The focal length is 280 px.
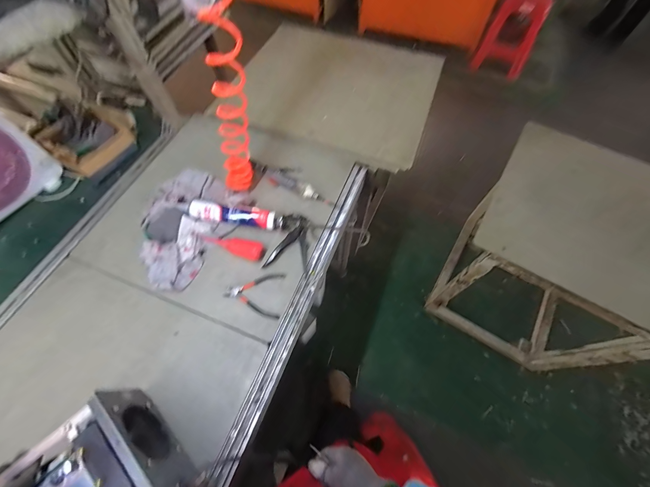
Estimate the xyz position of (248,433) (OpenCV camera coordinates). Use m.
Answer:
(-0.157, 0.390, 0.584)

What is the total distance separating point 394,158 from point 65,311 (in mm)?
986

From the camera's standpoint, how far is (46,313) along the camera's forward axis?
70.0 centimetres

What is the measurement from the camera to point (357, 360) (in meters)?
1.34

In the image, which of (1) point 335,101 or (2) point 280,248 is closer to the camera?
(2) point 280,248

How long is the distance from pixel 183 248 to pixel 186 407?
366mm

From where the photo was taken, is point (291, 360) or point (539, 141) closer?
point (539, 141)

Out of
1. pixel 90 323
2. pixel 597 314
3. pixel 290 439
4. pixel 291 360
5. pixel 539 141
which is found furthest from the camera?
pixel 291 360

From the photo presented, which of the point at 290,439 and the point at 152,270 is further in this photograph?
the point at 290,439

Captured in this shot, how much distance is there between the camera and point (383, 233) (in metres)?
1.68

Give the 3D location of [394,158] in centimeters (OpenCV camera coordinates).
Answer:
(22.1, -26.9, 89.6)

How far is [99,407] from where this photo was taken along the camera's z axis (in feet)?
1.53

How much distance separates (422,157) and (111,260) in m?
2.00

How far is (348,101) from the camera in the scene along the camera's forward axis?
3.297ft

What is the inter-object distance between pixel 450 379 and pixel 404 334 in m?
0.29

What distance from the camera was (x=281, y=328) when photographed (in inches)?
26.53

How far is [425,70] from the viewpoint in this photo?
1083mm

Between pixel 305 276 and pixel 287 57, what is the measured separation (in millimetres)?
909

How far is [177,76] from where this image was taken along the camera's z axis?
1188mm

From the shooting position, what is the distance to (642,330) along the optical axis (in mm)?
769

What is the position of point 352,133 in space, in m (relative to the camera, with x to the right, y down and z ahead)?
(0.092, -0.366, 0.938)

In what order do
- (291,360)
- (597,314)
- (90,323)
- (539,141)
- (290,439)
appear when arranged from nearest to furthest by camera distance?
(90,323)
(597,314)
(539,141)
(290,439)
(291,360)

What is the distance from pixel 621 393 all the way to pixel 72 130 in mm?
2537
